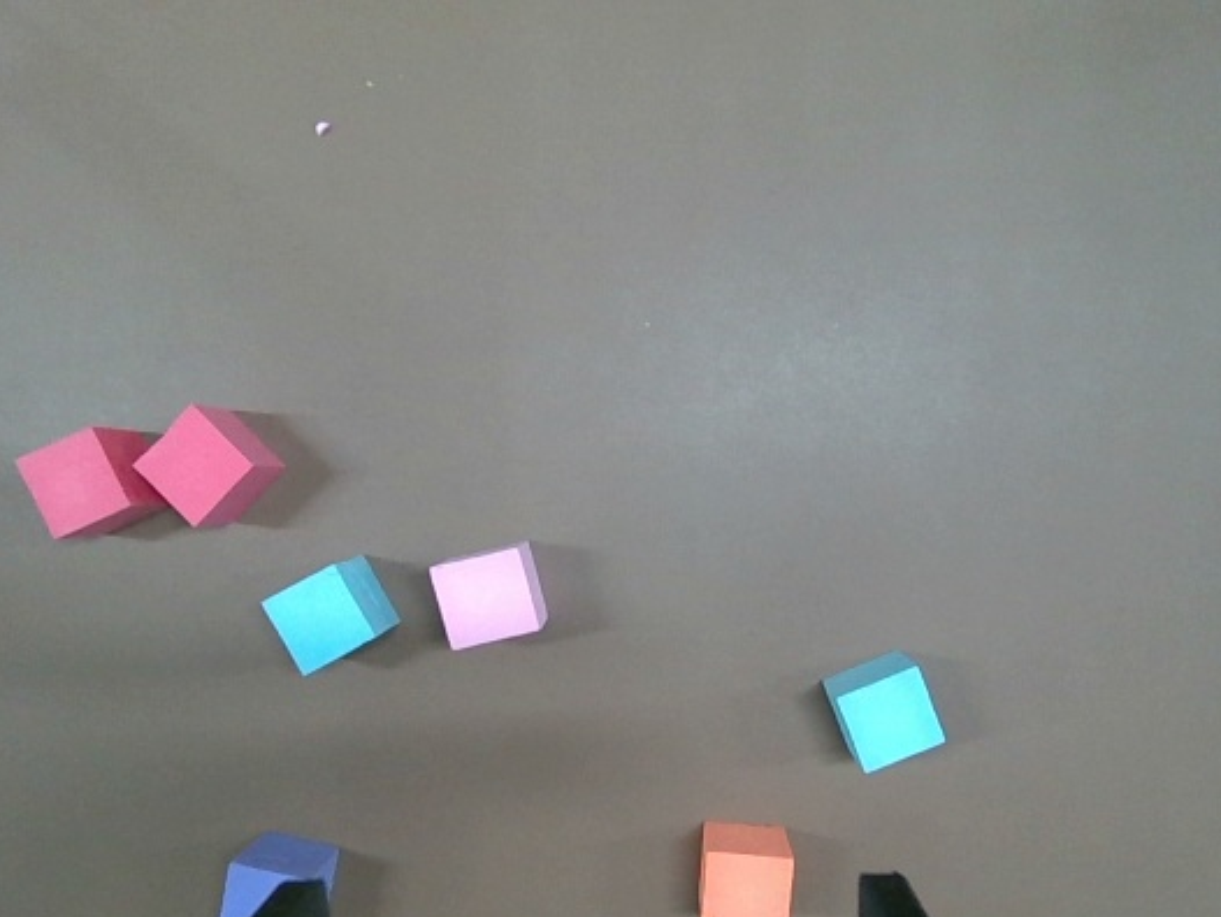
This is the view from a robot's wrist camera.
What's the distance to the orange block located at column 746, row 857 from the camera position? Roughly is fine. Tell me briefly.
The orange block located at column 746, row 857 sits about 63 cm away.
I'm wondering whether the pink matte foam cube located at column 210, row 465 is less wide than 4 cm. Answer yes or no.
No
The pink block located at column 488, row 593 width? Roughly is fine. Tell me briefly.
Somewhere near 7 cm.
